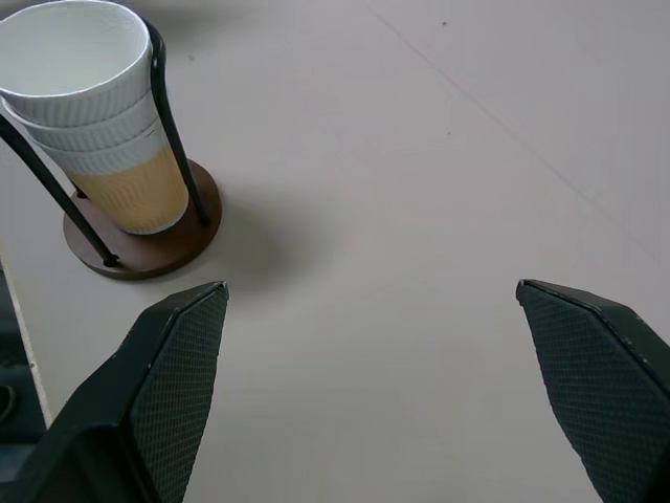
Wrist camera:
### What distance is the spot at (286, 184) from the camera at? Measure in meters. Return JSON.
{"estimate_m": 0.314}

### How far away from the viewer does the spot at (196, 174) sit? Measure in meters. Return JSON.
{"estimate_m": 0.305}

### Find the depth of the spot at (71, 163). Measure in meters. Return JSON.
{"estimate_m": 0.207}

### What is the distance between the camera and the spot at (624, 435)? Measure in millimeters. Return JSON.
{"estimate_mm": 66}

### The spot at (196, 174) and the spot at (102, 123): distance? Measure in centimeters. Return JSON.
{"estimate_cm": 11.4}

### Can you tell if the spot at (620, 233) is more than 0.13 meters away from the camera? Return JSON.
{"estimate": true}

